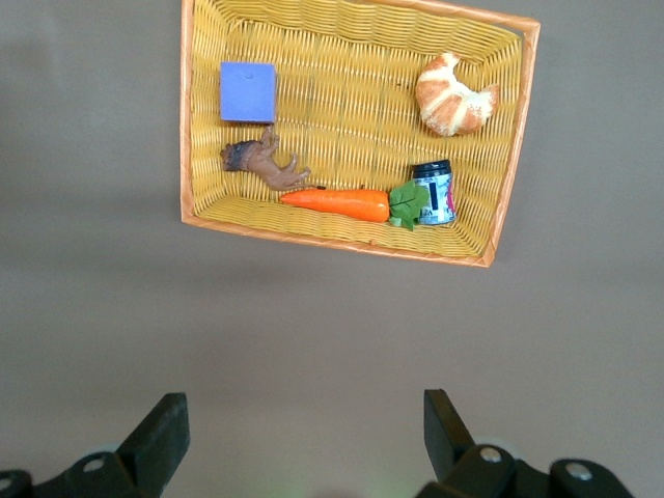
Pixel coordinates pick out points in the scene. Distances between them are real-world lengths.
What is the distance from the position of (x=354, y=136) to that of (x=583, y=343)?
46.0 cm

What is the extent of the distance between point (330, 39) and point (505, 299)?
0.428 metres

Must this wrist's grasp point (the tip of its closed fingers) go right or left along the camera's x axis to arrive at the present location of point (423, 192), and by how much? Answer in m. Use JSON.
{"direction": "right", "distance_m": 0.122}

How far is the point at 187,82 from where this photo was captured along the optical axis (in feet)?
1.470

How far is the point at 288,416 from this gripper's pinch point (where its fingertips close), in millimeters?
500

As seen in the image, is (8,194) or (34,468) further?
(34,468)

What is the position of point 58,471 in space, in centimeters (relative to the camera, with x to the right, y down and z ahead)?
(-43.7, 35.0, 63.1)

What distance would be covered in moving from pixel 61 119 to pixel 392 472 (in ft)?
2.321

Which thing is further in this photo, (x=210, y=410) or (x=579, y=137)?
(x=210, y=410)

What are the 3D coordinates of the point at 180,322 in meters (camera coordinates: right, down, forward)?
(-0.225, 0.104, 0.583)

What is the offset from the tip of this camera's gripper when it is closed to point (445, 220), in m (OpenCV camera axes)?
(0.151, -0.098, 0.344)

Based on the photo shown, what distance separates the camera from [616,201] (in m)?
0.549

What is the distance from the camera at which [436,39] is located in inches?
18.67

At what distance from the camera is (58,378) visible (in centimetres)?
59.9

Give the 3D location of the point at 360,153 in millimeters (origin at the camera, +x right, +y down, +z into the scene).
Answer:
(35, -130, 533)

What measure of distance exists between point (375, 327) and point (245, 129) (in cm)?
32.9

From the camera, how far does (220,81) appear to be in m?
0.450

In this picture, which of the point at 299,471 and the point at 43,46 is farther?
the point at 299,471

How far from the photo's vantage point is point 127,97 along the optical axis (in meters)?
0.513

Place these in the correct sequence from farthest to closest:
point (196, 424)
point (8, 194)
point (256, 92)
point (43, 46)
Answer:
point (196, 424) > point (8, 194) > point (43, 46) > point (256, 92)

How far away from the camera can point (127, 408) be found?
61.3 cm

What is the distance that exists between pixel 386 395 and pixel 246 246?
31.0cm

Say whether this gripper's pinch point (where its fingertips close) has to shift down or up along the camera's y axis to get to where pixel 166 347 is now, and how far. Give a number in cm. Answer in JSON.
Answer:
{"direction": "down", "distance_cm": 8.3}

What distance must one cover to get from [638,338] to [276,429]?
1.862 ft

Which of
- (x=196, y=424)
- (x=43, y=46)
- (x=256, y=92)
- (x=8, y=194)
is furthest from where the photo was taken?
(x=196, y=424)

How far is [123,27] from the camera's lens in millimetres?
494

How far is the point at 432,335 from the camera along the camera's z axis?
1.947 feet
